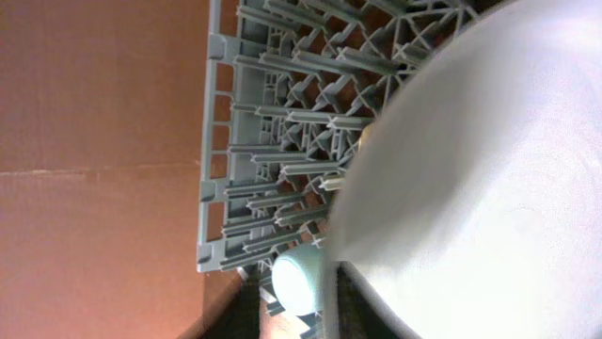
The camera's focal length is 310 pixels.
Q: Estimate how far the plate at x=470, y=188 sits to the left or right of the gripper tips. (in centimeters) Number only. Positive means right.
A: 8.0
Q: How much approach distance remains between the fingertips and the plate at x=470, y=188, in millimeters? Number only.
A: 54
